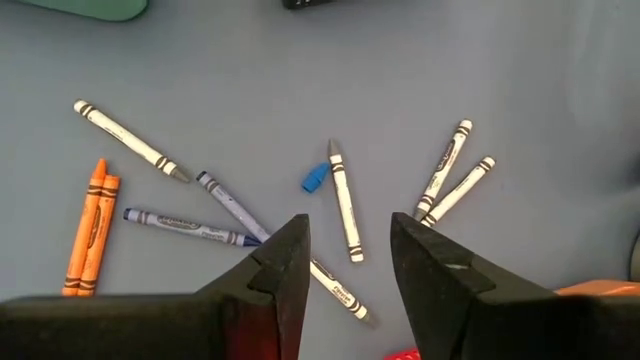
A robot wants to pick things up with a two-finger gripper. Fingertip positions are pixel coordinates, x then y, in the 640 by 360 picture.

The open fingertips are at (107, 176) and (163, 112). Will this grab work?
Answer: No

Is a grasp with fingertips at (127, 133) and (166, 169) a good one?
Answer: No

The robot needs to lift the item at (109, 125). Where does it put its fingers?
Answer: [[120, 160], [148, 124]]

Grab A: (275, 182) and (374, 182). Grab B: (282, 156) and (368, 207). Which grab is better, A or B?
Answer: A

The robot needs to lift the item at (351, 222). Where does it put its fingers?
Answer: [[286, 198], [363, 171]]

